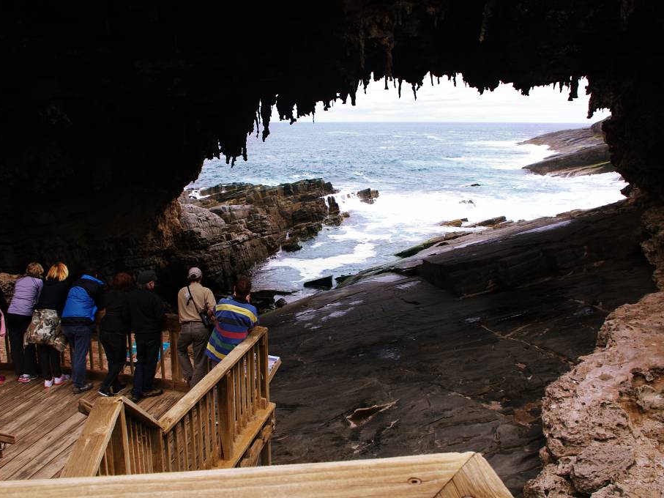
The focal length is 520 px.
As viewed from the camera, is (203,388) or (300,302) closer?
(203,388)

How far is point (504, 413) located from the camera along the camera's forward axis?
6.44m

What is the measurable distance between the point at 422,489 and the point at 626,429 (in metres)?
4.19

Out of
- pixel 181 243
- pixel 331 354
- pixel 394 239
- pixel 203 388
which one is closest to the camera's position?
pixel 203 388

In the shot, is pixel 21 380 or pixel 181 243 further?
pixel 181 243

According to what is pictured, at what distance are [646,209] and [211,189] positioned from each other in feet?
94.4

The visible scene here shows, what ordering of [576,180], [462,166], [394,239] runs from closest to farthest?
[394,239]
[576,180]
[462,166]

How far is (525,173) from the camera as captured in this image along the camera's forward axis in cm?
5570

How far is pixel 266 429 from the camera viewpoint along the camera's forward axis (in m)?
5.65

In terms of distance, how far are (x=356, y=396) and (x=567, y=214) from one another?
16023mm

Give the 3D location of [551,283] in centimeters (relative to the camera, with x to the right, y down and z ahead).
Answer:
(462, 73, 1091)

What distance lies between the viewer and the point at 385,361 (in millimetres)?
8851

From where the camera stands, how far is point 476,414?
6571mm

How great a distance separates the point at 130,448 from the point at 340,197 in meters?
35.4

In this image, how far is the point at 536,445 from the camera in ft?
18.0

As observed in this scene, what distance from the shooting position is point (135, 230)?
699 inches

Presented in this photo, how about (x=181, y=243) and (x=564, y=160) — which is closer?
(x=181, y=243)

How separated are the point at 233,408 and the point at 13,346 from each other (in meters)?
3.70

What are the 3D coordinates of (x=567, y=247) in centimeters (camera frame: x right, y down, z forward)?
(543, -3, 1196)

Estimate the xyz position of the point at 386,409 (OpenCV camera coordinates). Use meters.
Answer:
(0.76, 2.22, 7.12)

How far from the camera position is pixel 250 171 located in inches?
2629

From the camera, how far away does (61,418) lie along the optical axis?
5.80m

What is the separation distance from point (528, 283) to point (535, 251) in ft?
3.57
